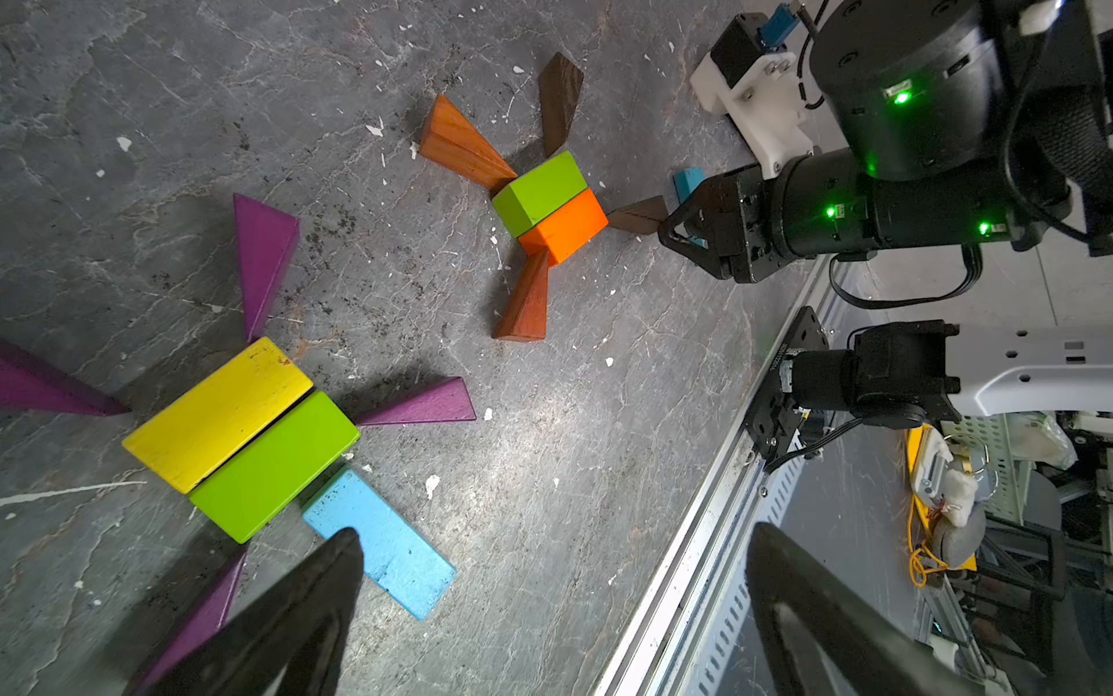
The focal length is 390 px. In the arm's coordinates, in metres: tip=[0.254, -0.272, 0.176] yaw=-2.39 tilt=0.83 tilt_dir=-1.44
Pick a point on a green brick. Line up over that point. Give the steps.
Green brick: at (272, 467)
Where the gripper would land: (410, 468)
Error right in the image ≈ -0.065 m
Error up in the image ≈ 0.009 m
Image right, in the arm's axes = (cos(yaw), sin(yaw)) = (cos(-2.39), sin(-2.39)) = (-0.731, -0.683)
Image up, in the arm's axes = (-sin(yaw), cos(yaw)) = (0.683, -0.731)
Move = error right × image right + error up × image up = -0.065 × (-0.731, -0.683) + 0.009 × (0.683, -0.731) = (0.054, 0.038) m
New position = tip + move = (0.254, -0.272) + (0.054, 0.038) = (0.308, -0.234) m
Length of the move = √(0.054² + 0.038²) = 0.066 m
Lined up already (within 0.02 m)? 0.066 ≥ 0.02, so no
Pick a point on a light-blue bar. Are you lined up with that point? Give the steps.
Light-blue bar: at (386, 548)
Where the gripper would land: (410, 468)
Error right in the image ≈ -0.014 m
Error up in the image ≈ -0.035 m
Image right, in the arm's axes = (cos(yaw), sin(yaw)) = (cos(-2.39), sin(-2.39)) = (-0.731, -0.683)
Image up, in the arm's axes = (-sin(yaw), cos(yaw)) = (0.683, -0.731)
Move = error right × image right + error up × image up = -0.014 × (-0.731, -0.683) + (-0.035) × (0.683, -0.731) = (-0.014, 0.035) m
New position = tip + move = (0.254, -0.272) + (-0.014, 0.035) = (0.240, -0.237) m
Length of the move = √((-0.014)² + 0.035²) = 0.038 m
Lined up (within 0.02 m)? 0.038 ≥ 0.02, so no
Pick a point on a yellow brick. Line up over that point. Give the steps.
Yellow brick: at (216, 413)
Where the gripper would land: (410, 468)
Error right in the image ≈ -0.087 m
Error up in the image ≈ 0.032 m
Image right, in the arm's axes = (cos(yaw), sin(yaw)) = (cos(-2.39), sin(-2.39)) = (-0.731, -0.683)
Image up, in the arm's axes = (-sin(yaw), cos(yaw)) = (0.683, -0.731)
Move = error right × image right + error up × image up = -0.087 × (-0.731, -0.683) + 0.032 × (0.683, -0.731) = (0.085, 0.036) m
New position = tip + move = (0.254, -0.272) + (0.085, 0.036) = (0.339, -0.236) m
Length of the move = √(0.085² + 0.036²) = 0.092 m
Lined up already (within 0.02 m)? 0.092 ≥ 0.02, so no
